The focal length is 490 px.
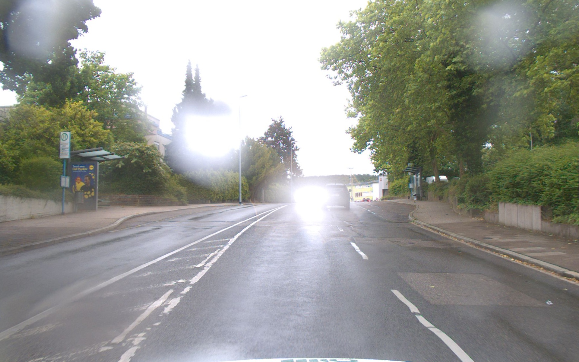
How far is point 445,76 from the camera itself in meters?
23.3

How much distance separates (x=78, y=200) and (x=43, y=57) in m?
9.94

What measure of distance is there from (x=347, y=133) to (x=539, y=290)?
3290 cm

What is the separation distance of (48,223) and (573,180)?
1687cm

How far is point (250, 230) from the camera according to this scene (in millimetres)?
16473

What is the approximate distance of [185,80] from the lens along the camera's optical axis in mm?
50305

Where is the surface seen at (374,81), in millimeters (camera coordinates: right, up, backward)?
(4213, 4831, -25528)

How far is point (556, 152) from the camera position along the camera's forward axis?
1393cm

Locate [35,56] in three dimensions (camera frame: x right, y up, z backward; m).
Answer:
(-7.47, 3.33, -14.05)

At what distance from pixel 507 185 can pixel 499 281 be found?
33.1 ft

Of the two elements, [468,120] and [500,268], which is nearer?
[500,268]

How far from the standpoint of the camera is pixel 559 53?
14.3 metres

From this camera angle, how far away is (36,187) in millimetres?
20523

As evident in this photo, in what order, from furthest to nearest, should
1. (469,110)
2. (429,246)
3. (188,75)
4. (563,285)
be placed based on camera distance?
(188,75)
(469,110)
(429,246)
(563,285)

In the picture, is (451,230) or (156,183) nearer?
(451,230)

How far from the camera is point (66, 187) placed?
70.6 ft

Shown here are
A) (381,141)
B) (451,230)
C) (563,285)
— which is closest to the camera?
(563,285)

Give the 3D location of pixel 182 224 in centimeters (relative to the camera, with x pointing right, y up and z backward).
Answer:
(-439, -174, -1923)

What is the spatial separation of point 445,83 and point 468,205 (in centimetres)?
583

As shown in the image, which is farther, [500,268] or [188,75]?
[188,75]

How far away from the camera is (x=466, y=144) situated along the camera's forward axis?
23.1 metres

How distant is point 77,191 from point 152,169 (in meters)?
9.66

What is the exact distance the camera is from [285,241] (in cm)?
1323
